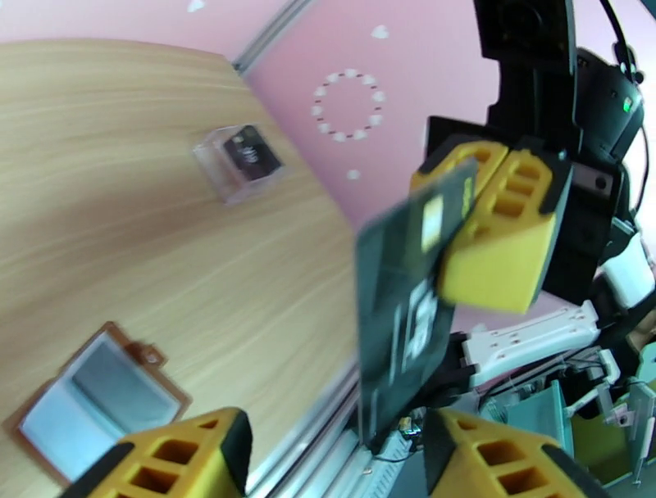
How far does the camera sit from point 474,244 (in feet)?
0.292

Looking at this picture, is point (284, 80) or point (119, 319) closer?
point (119, 319)

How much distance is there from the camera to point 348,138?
727mm

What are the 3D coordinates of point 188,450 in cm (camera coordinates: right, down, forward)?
(-3.6, 4.8, 6.9)

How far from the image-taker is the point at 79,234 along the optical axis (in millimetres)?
270

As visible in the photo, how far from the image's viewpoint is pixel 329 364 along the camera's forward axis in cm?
44.0

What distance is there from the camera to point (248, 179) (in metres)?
0.477

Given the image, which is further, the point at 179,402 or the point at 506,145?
the point at 179,402

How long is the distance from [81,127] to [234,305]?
12.12 inches

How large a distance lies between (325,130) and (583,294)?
69.9 centimetres

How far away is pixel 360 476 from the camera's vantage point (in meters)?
0.359

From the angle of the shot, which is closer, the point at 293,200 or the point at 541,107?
the point at 541,107

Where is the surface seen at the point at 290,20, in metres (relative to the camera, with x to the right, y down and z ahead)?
(-0.103, -0.582, 0.698)

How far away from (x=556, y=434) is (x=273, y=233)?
0.717m

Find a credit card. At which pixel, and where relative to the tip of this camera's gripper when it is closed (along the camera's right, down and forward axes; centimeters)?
(405, 304), offset (1.6, -3.6, -0.5)

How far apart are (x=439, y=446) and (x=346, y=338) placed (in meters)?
0.423

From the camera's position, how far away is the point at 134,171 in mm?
363

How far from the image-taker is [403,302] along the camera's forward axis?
84mm
